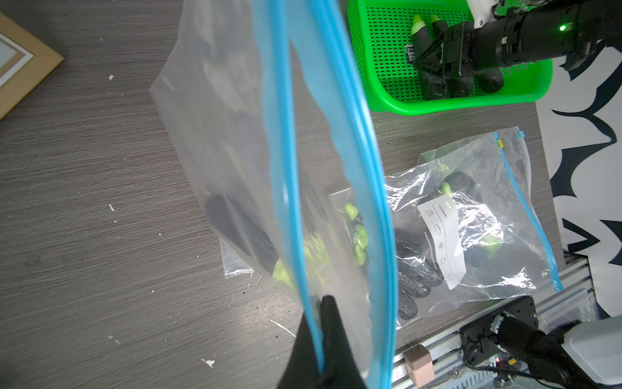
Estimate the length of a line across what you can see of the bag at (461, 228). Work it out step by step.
Real size ≈ 24.5 cm
Opposite edges: (444, 153), (478, 300)
Size in the image = sqrt((478 - 444)^2 + (300 - 153)^2) = 151 px
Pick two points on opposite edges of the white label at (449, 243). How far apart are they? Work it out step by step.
Real size ≈ 13.2 cm
Opposite edges: (433, 198), (462, 278)
Size in the image = sqrt((462 - 433)^2 + (278 - 198)^2) = 85 px
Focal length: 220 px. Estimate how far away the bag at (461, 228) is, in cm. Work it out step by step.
Depth = focal length * real size / size in the image = 220 * 24.5 / 151 = 35.7 cm
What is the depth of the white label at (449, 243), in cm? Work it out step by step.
Depth = focal length * real size / size in the image = 220 * 13.2 / 85 = 34.2 cm
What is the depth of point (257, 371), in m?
0.327
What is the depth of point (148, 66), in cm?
30.5
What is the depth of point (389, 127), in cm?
40.4
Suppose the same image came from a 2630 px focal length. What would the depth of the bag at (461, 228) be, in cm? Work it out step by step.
Depth = focal length * real size / size in the image = 2630 * 24.5 / 151 = 426.7 cm
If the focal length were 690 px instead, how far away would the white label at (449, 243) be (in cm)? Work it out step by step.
Depth = focal length * real size / size in the image = 690 * 13.2 / 85 = 107.2 cm
